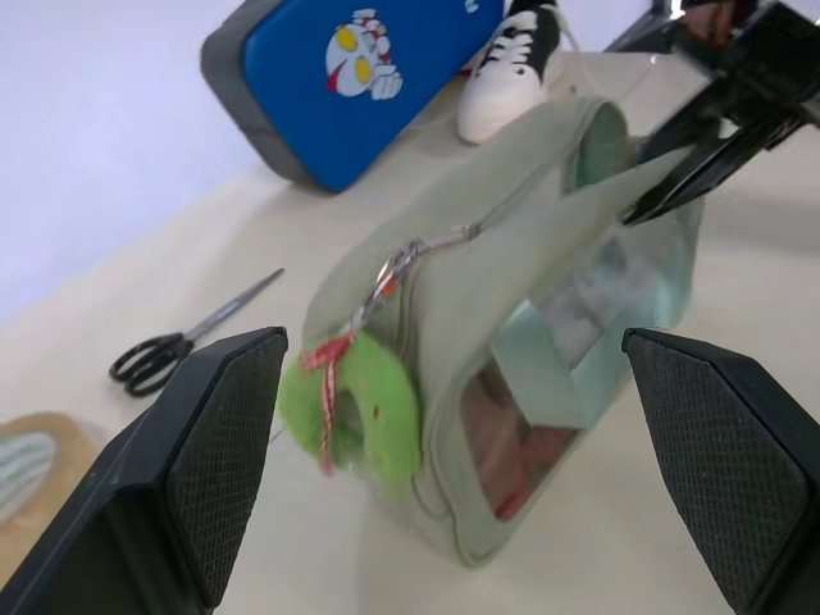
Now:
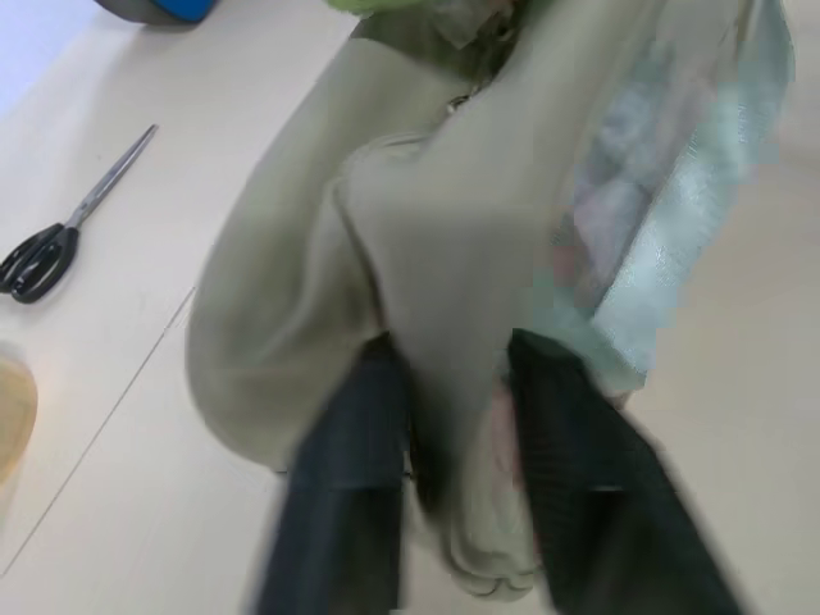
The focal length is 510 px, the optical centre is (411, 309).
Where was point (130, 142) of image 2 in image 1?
[258, 278]
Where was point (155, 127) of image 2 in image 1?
[282, 270]
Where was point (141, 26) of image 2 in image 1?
[290, 183]
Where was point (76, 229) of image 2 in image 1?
[192, 343]
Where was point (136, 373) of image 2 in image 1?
hidden
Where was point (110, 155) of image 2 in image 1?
[239, 284]
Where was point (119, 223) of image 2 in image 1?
hidden
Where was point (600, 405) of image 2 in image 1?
on the gripper
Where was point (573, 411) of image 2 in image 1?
on the gripper
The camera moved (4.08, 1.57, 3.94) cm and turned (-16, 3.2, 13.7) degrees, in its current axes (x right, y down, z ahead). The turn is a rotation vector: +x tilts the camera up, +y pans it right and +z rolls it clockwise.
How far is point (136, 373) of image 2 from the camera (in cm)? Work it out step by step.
Same point in image 1: hidden, so can't triangulate
Depth ~ 29.2 cm
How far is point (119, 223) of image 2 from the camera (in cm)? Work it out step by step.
Same point in image 1: hidden, so can't triangulate
Depth ~ 36.3 cm
